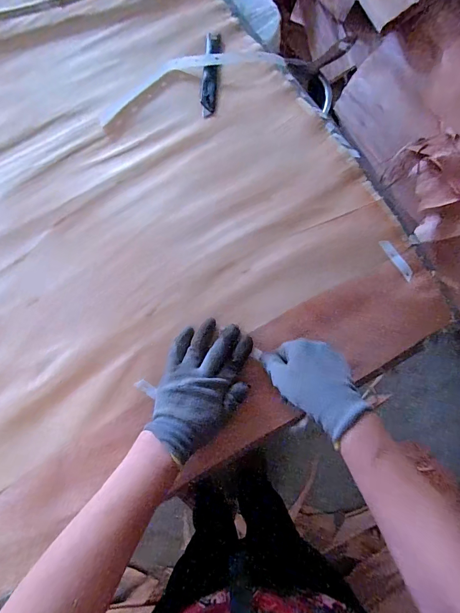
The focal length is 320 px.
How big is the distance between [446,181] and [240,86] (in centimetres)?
74.3

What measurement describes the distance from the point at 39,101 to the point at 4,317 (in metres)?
0.361

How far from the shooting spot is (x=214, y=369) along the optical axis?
0.398 metres

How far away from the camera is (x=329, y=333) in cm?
42.7

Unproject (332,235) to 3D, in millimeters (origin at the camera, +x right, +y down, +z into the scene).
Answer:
(139, -96, 437)

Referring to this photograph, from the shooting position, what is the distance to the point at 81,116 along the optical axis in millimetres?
504

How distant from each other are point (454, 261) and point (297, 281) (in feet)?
2.791

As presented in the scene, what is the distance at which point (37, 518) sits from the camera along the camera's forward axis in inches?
15.31

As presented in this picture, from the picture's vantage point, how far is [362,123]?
1141mm

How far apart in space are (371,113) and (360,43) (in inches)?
8.55

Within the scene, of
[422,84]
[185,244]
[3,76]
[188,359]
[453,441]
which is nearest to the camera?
[188,359]

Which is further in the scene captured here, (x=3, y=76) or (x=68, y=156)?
(x=3, y=76)

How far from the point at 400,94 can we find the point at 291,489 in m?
1.374

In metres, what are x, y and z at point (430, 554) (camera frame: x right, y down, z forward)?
(0.166, 0.205, 0.266)

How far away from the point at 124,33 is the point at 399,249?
580 mm

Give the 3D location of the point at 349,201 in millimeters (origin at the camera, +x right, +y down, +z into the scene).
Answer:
(163, -144, 441)

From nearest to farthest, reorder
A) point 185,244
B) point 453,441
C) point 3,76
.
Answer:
point 185,244 < point 3,76 < point 453,441

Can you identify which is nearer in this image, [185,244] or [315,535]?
[185,244]

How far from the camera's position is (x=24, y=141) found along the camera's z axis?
497 mm

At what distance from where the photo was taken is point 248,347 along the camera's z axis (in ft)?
1.358

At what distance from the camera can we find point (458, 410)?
1.135 m

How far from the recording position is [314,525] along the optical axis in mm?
1085

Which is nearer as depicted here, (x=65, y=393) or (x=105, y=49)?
(x=65, y=393)
